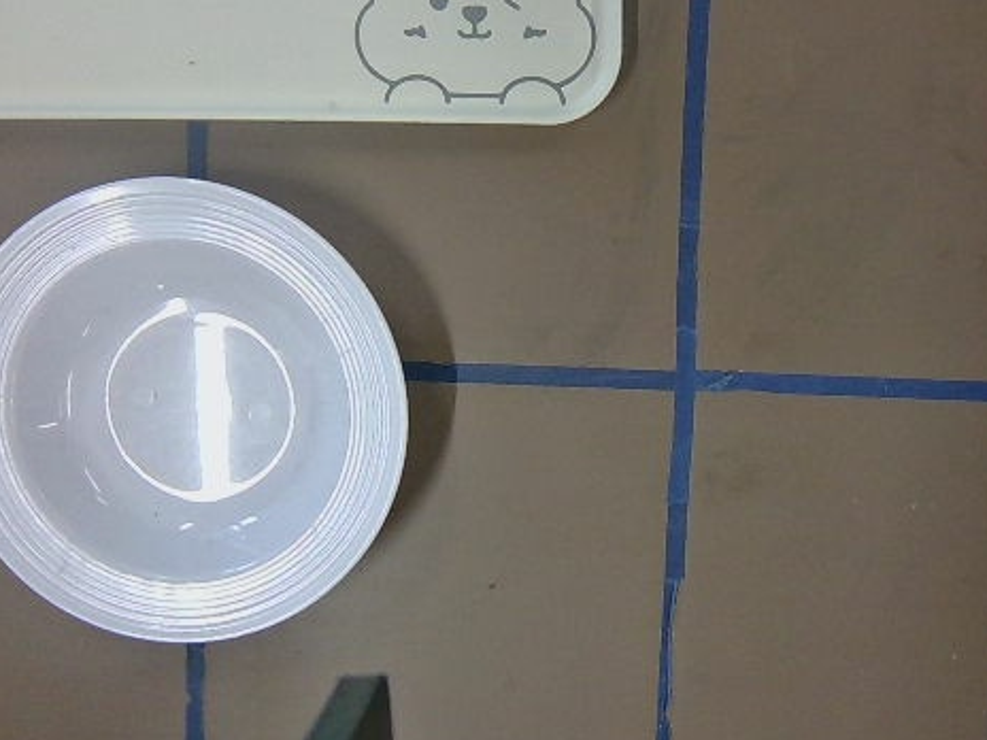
The distance from the fingertips to the white round plate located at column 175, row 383 is 40.4 centimetres.
